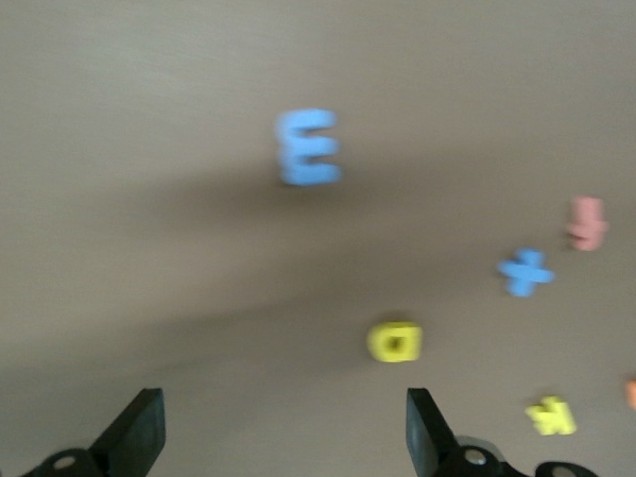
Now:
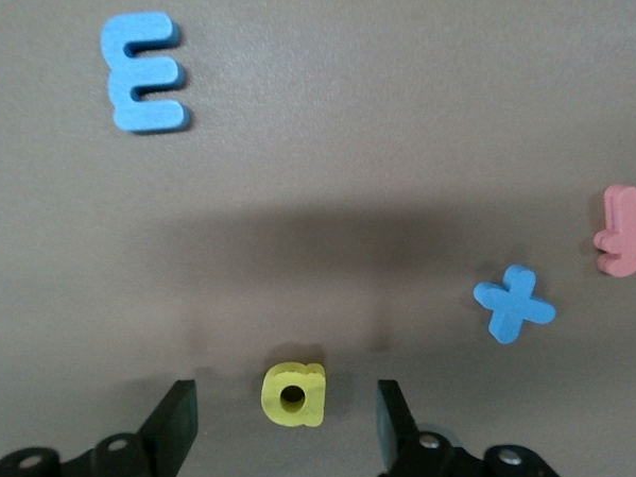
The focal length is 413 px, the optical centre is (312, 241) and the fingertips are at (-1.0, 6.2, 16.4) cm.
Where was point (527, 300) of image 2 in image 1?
[532, 269]
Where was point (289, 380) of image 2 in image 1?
[390, 333]
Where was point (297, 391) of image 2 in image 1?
[396, 339]
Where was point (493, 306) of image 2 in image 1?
[511, 274]
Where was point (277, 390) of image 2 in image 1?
[382, 340]
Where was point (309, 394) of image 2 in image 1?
[405, 340]
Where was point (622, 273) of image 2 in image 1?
[588, 248]
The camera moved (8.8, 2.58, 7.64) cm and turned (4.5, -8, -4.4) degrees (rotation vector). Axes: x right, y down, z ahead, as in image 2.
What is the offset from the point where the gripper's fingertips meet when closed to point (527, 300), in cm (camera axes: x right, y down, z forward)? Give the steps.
Same point in image 1: (532, 269)
Lens distortion: small
With the camera's turn undone = (532, 269) rotated by (-4.5, 8, 4.4) degrees = (611, 327)
Parallax in x = 611 - 527 = 84 px
Pixels from centre = 611 - 312 = 299 px
Depth = (focal length × move right - pixels from centre × move ahead) / parallax = (413 × 8.8 - 299 × 7.64) / 84 = (3634.4 - 2284.36) / 84 = 1350.04 / 84 = 16.1 cm
Right of the camera = (x - centre x) × depth / focal length = (527 - 312) × 16.1 / 413 = 8.4 cm
Down from the camera = (y - centre y) × depth / focal length = (300 - 241) × 16.1 / 413 = 2.3 cm
From the fingertips = (right, down, depth) - fingertips = (8.4, 2.3, 16.1) - (-1.0, 6.2, 16.4) = (9.4, -3.9, -0.3) cm
Would closing now pinch that exact spot? no
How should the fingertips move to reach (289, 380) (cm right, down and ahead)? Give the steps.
Same point in image 1: (390, 333)
Lens distortion: small
With the camera's turn undone = (390, 333) rotated by (-4.5, 8, 4.4) degrees = (445, 380)
Parallax in x = 445 - 289 = 156 px
Pixels from centre = 445 - 312 = 133 px
Depth = (focal length × move right - pixels from centre × move ahead) / parallax = (413 × 8.8 - 133 × 7.64) / 156 = (3634.4 - 1016.12) / 156 = 2618.28 / 156 = 16.8 cm
Right of the camera = (x - centre x) × depth / focal length = (289 - 312) × 16.8 / 413 = -0.9 cm
Down from the camera = (y - centre y) × depth / focal length = (380 - 241) × 16.8 / 413 = 5.7 cm
From the fingertips = (right, down, depth) - fingertips = (-0.9, 5.7, 16.8) - (-1.0, 6.2, 16.4) = (0.1, -0.5, 0.4) cm
Would closing now pinch that exact spot? yes
